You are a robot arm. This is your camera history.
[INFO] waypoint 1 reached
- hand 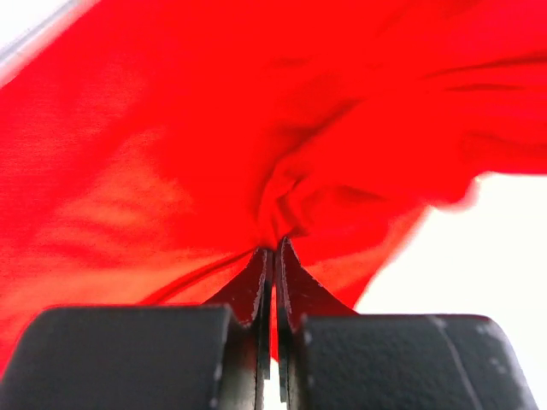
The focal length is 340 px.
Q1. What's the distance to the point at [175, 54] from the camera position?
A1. 14.6 cm

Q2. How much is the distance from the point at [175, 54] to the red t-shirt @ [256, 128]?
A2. 4.8 cm

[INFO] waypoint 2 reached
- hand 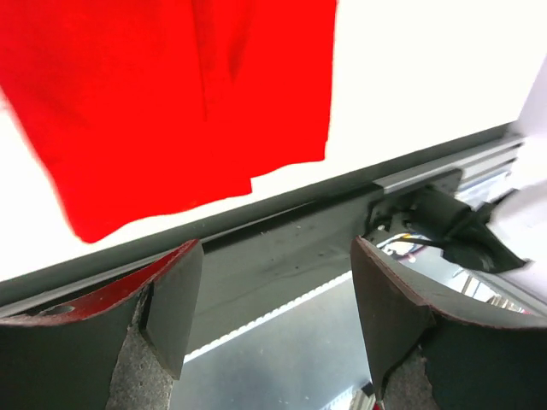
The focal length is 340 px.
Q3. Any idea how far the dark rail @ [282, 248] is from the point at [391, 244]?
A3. 20.9 cm

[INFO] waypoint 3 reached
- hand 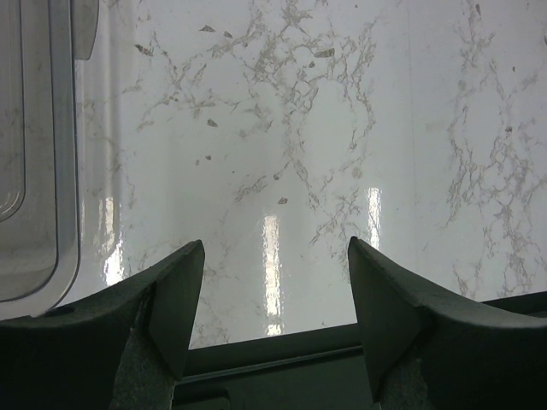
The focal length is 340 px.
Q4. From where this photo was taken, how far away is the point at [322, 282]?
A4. 36.2 cm

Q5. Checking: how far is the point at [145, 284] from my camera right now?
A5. 9.2 cm

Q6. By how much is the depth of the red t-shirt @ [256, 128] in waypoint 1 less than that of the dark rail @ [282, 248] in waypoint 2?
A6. 18.7 cm

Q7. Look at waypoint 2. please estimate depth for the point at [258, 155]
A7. 27.0 cm

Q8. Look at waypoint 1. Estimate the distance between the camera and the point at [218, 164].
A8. 16.3 cm

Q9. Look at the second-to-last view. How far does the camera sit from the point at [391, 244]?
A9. 48.2 cm

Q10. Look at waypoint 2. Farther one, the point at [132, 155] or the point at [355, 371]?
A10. the point at [355, 371]

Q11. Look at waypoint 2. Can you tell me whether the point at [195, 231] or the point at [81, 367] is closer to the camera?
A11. the point at [81, 367]

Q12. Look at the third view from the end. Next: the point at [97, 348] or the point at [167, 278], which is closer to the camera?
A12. the point at [97, 348]

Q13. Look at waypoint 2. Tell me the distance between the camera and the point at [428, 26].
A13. 32.6 cm

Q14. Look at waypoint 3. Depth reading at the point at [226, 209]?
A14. 32.8 cm

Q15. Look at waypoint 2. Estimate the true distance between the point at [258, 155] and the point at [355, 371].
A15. 55.0 cm

